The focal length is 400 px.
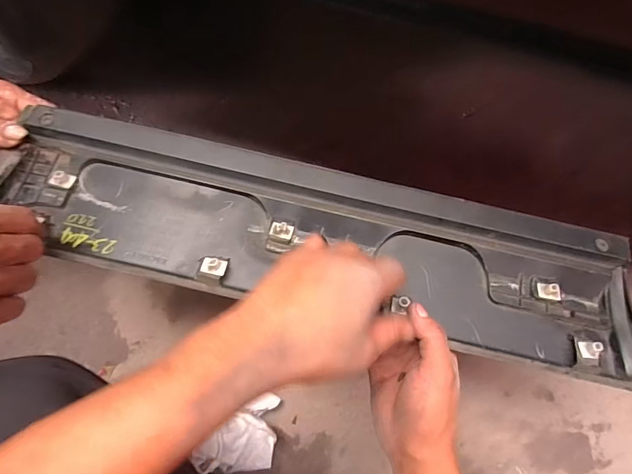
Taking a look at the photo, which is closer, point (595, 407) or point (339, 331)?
point (339, 331)

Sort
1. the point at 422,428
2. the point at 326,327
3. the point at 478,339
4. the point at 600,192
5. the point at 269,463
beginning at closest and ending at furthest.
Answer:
the point at 326,327
the point at 422,428
the point at 478,339
the point at 269,463
the point at 600,192

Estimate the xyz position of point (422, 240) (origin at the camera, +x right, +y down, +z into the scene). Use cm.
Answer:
(10.1, 0.3, 38.2)

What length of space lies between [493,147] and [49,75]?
30.41 inches

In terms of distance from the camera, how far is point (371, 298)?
0.254 meters

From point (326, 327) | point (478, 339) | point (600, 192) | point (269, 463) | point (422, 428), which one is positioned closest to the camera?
point (326, 327)

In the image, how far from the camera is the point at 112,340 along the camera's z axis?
0.642 meters

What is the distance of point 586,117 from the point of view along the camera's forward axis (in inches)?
24.52

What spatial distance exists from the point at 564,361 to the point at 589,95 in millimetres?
465

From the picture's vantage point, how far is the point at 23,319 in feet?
2.168

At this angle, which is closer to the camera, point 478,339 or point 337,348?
point 337,348

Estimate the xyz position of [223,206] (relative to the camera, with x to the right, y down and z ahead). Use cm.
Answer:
(-8.8, -2.9, 38.9)

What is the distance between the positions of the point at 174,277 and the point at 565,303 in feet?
1.170

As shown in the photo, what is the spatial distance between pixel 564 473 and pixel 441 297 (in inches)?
15.36

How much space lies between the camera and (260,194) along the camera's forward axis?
38.7 cm

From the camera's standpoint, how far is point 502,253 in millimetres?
375

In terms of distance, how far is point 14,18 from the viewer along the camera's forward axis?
55.9cm

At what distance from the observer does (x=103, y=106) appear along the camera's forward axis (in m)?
0.781

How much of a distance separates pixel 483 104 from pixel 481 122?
0.029m

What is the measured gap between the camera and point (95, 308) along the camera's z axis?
662 mm

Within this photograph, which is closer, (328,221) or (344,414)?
(328,221)

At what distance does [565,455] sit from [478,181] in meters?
0.435

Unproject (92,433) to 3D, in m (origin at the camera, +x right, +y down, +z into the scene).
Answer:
(-0.115, 0.102, 0.211)
